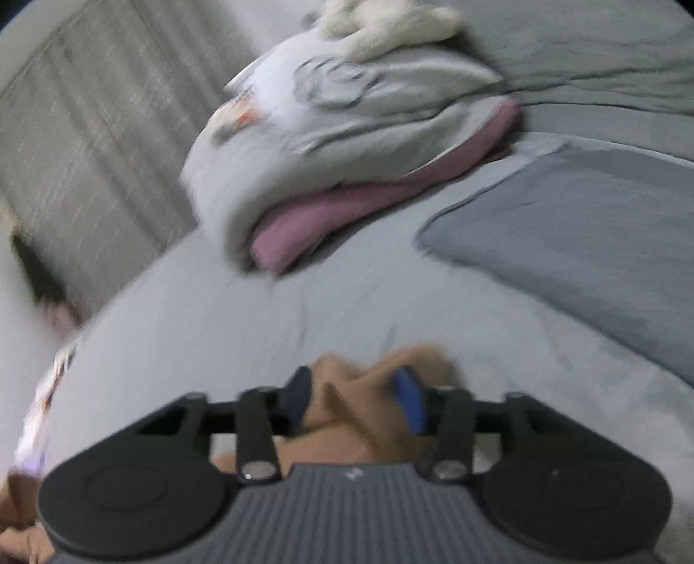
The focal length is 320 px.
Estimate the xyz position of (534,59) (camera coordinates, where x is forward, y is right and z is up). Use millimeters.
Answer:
(349, 291, 390)

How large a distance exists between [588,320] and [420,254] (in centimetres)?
16.2

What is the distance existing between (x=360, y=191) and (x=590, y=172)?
28.1 centimetres

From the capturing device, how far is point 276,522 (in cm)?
4.2

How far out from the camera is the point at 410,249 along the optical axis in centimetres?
29.7

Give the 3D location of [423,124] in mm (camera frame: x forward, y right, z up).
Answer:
(384, 93, 239)

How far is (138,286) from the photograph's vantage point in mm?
1022

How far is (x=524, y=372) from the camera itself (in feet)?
0.500

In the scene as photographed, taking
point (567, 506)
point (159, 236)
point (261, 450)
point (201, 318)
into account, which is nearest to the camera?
point (567, 506)

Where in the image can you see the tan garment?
(348, 416)

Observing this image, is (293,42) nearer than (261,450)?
No

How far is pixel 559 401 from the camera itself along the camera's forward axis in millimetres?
129

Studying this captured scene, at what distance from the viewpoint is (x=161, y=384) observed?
368 mm

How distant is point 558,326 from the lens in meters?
0.159

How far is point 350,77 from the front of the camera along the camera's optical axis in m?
0.378

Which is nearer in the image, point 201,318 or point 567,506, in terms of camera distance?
point 567,506

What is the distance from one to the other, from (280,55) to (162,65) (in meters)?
2.055

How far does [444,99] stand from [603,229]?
1.097ft
